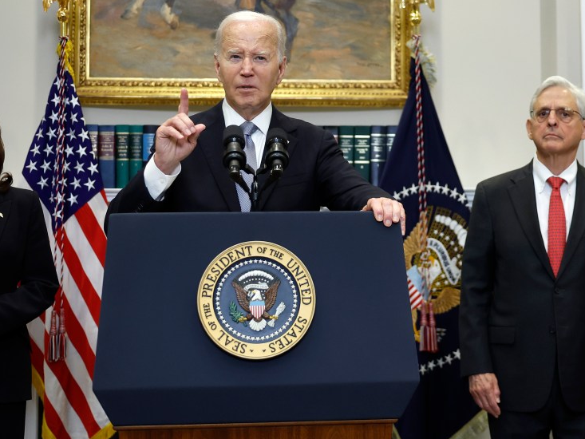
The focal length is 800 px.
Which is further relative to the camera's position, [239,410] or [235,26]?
[235,26]

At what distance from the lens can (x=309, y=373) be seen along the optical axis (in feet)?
5.30

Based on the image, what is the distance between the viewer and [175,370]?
5.23 feet

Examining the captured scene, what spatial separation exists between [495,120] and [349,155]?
2.76 feet

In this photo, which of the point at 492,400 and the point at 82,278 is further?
the point at 82,278

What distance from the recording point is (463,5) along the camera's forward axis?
14.9 ft

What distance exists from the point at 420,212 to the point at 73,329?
6.07 feet

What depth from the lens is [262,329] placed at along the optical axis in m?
1.64

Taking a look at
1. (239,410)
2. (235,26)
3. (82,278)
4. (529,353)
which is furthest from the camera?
(82,278)

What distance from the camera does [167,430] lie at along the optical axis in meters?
1.60

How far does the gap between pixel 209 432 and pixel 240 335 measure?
0.67 feet

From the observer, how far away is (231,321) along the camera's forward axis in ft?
5.36

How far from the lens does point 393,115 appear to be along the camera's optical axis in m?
4.52

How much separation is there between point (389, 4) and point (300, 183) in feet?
8.33

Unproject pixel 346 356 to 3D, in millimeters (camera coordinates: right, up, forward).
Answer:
(110, -279, 1636)

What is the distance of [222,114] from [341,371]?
980mm

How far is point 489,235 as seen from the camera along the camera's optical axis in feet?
10.5

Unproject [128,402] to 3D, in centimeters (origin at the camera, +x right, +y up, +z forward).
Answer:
(-33, -36, 157)

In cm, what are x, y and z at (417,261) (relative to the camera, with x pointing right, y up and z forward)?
(63, -21, 407)

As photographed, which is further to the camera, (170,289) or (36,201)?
(36,201)

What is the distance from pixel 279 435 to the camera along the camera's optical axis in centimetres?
162

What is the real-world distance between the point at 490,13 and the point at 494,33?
0.12m

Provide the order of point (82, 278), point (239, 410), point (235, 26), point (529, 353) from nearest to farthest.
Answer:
1. point (239, 410)
2. point (235, 26)
3. point (529, 353)
4. point (82, 278)
